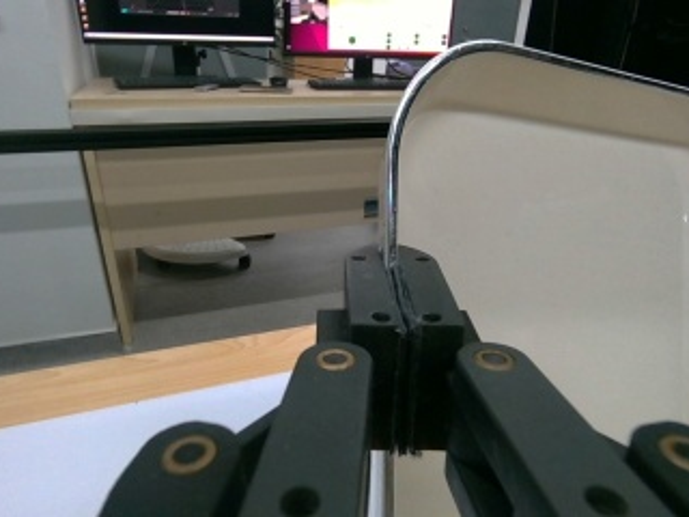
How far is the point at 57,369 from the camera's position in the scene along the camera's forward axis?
42.2 cm

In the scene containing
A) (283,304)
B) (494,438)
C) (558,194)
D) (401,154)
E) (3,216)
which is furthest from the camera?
(283,304)

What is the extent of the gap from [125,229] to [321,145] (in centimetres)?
60.7

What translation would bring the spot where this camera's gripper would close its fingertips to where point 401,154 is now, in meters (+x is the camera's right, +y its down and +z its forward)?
(0.011, -0.042, 0.042)

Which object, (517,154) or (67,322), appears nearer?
(517,154)

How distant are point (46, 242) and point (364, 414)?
1392 millimetres

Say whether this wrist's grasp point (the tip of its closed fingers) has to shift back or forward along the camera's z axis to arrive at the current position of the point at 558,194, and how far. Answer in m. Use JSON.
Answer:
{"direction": "forward", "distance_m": 0.063}

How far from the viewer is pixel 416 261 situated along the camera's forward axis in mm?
100

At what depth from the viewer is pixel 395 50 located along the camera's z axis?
163.6 centimetres

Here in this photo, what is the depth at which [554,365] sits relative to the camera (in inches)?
6.69

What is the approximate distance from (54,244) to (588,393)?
135.2cm

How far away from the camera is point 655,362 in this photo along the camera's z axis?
18.7 centimetres

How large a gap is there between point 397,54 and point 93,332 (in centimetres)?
134.6

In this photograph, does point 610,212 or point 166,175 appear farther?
point 166,175

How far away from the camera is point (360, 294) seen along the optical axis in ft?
0.292

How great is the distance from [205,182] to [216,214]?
4.13 inches

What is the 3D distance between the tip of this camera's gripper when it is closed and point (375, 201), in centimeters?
143.1

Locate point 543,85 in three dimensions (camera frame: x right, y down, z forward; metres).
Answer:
(0.071, -0.062, 0.166)

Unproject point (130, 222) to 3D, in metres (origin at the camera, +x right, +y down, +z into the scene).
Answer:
(-0.603, -0.100, 1.301)

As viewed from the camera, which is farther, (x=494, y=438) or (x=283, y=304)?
(x=283, y=304)

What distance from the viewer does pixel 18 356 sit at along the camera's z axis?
129.5cm

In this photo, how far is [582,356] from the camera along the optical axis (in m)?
0.175

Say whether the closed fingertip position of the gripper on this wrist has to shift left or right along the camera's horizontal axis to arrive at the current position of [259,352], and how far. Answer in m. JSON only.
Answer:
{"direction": "left", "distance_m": 0.092}

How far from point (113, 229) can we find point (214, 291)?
52.4cm

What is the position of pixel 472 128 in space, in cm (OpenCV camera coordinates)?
(4.6, -4.7, 16.8)

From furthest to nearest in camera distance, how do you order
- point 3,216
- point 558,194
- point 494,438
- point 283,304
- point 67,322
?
point 283,304 > point 67,322 > point 3,216 > point 558,194 > point 494,438

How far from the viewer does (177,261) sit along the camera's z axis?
1.825 m
